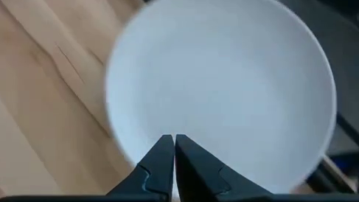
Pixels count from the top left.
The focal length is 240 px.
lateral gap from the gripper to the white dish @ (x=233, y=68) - right 0.064 m
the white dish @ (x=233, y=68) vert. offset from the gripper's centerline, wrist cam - up 0.005 m
